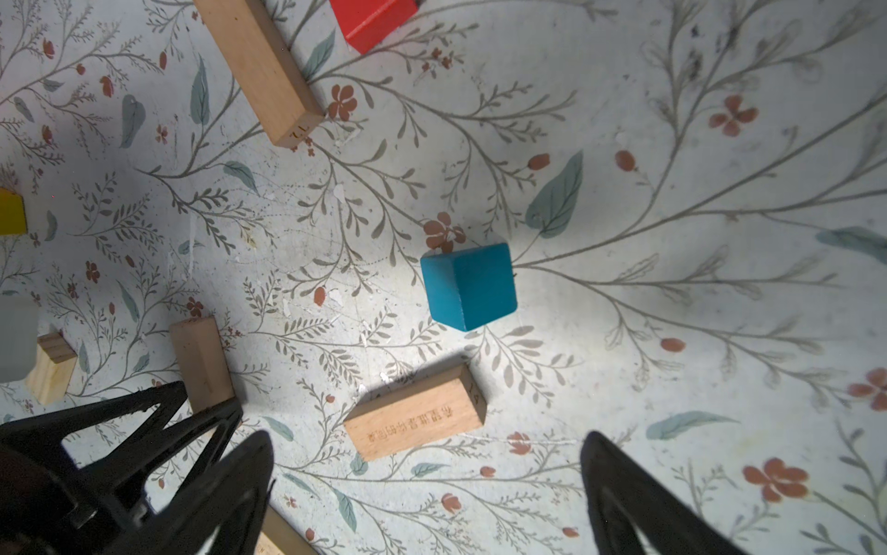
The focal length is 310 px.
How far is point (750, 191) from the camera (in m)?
0.109
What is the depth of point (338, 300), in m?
0.172
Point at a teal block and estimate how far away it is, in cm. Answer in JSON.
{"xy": [470, 286], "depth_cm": 12.9}
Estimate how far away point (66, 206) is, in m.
0.231
